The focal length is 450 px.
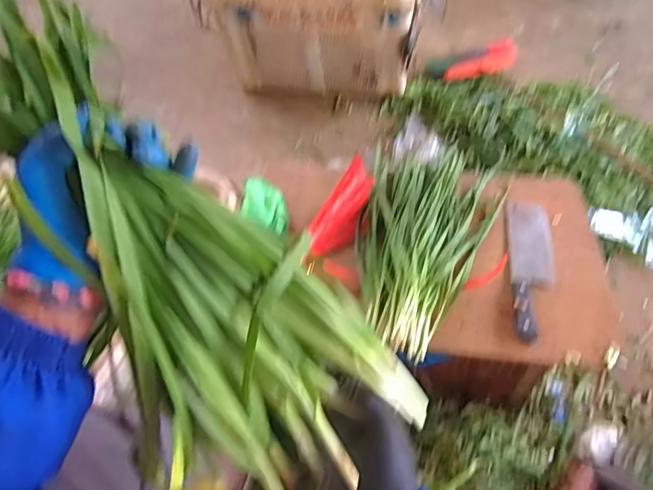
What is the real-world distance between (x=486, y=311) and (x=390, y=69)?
976 mm

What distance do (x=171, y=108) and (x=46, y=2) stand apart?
1.258 m

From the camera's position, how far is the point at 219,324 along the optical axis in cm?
33.5

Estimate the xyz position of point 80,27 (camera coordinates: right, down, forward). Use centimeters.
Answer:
(-18.4, -16.6, 34.5)

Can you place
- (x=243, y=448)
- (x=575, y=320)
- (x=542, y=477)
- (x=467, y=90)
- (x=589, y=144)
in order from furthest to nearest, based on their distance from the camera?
1. (x=467, y=90)
2. (x=589, y=144)
3. (x=542, y=477)
4. (x=575, y=320)
5. (x=243, y=448)

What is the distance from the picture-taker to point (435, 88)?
4.771 ft

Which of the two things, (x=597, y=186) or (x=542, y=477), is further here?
(x=597, y=186)

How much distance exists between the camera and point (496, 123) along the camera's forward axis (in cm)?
118.7

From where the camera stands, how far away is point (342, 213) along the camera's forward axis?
78.7 cm

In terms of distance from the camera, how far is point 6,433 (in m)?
0.286

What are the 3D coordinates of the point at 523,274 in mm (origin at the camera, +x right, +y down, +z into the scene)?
(310, 44, 690)

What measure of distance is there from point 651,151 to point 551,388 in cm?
80.2

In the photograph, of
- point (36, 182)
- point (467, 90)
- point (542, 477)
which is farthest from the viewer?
point (467, 90)

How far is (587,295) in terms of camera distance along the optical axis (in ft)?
2.153

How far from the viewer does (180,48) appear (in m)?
1.893

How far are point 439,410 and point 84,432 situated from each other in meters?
0.509

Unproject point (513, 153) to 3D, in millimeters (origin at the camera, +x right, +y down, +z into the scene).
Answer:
(484, -237, 1108)

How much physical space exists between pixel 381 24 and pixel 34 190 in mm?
1182

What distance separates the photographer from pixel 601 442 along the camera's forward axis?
30.24 inches

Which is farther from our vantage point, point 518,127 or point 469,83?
point 469,83

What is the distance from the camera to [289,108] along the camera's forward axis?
154.3cm

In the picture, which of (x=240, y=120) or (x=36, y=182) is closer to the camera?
(x=36, y=182)

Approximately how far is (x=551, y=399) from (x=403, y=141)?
72.1 centimetres
